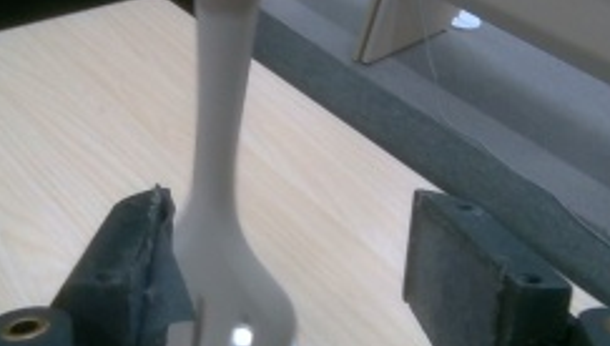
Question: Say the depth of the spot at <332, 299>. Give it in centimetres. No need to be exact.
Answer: 43 centimetres, roughly.

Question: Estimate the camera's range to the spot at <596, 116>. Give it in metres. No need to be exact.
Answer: It's 2.31 metres away.

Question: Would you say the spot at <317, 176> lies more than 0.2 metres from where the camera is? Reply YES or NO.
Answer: YES

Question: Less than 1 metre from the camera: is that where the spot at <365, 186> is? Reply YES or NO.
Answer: YES

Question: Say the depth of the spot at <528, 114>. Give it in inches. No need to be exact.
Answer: I'd estimate 87 inches.

